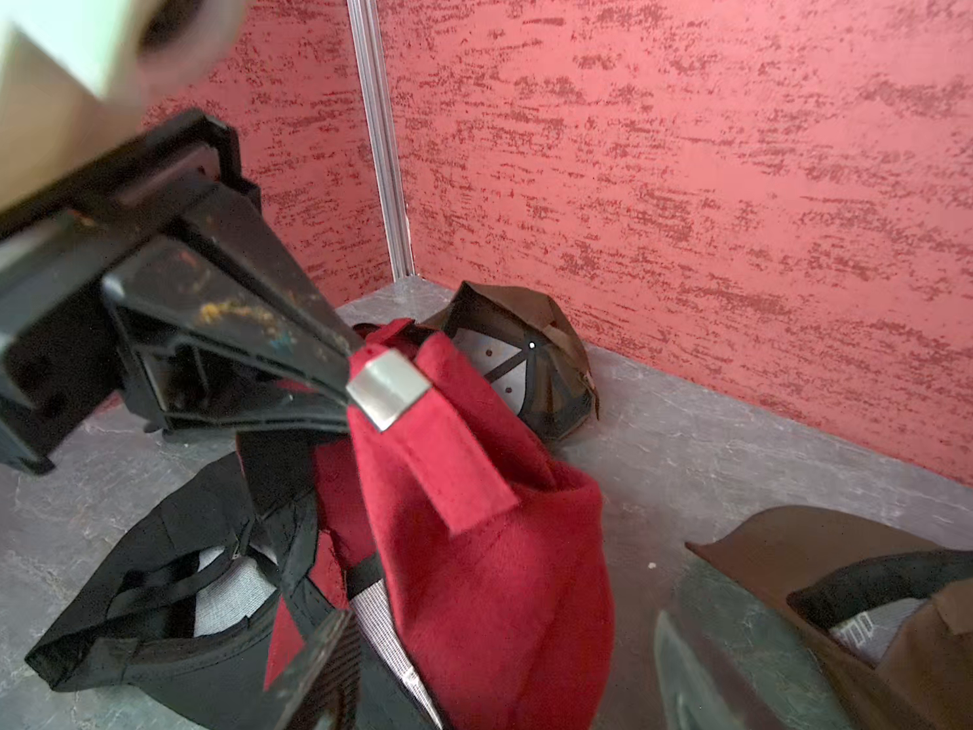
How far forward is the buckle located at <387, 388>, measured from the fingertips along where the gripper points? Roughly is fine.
Around 0.05 metres forward.
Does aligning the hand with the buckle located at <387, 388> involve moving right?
Nope.
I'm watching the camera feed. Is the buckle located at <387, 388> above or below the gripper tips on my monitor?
In the photo, the buckle located at <387, 388> is above the gripper tips.
